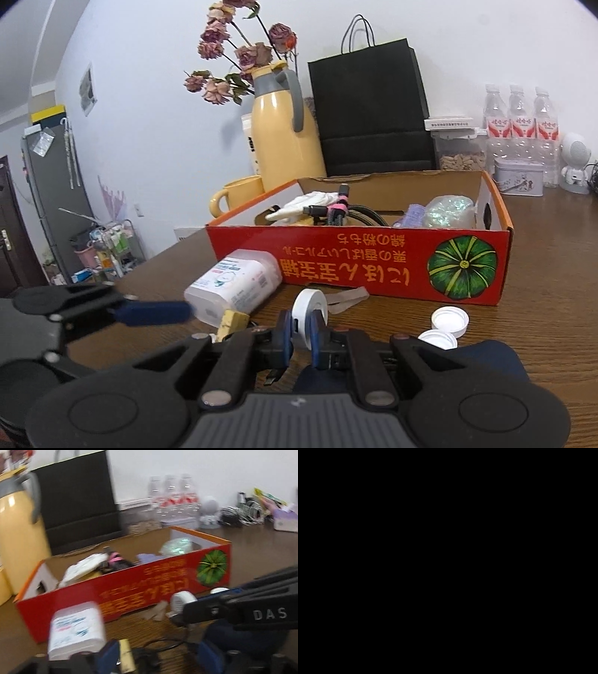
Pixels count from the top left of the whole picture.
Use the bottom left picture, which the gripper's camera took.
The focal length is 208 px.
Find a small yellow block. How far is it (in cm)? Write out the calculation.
Location: (126, 654)
Endpoints: (122, 639), (129, 673)
Span in the image = √((129 - 122)² + (673 - 639)²) = 35 px
True span ≈ 3.2 cm
Distance from the camera = focal length × true span / span in the image = 208 × 3.2 / 35 = 19.0 cm
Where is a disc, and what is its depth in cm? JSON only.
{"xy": [180, 600], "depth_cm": 20.0}
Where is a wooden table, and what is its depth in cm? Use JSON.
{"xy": [8, 651], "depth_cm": 24.5}
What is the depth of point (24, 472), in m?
0.36
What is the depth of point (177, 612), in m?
0.21
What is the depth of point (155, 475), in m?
0.68
